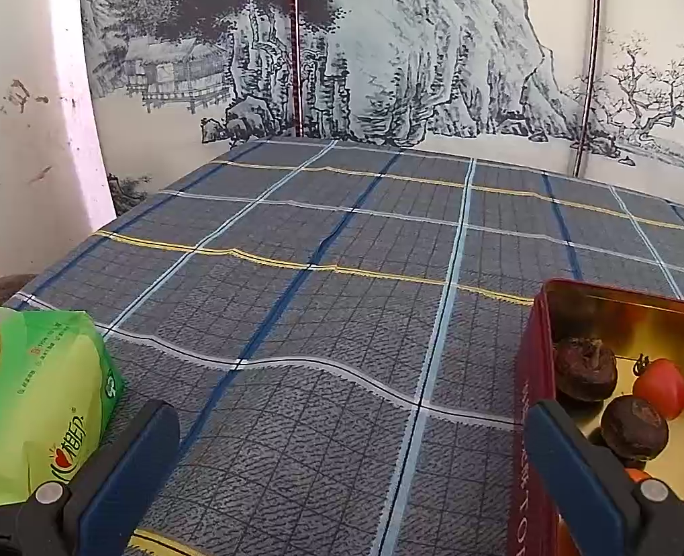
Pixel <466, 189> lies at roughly 17.8 in from the camera.
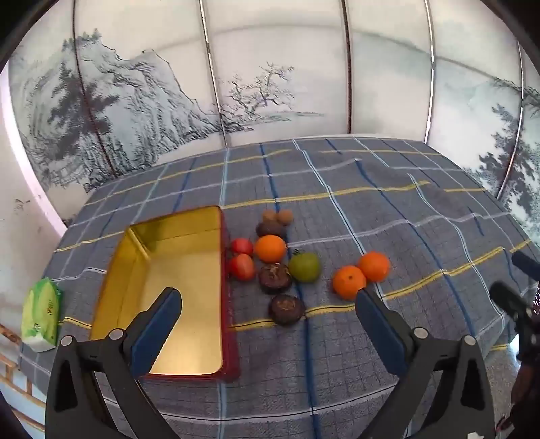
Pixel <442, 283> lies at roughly 7.9 in from the camera.
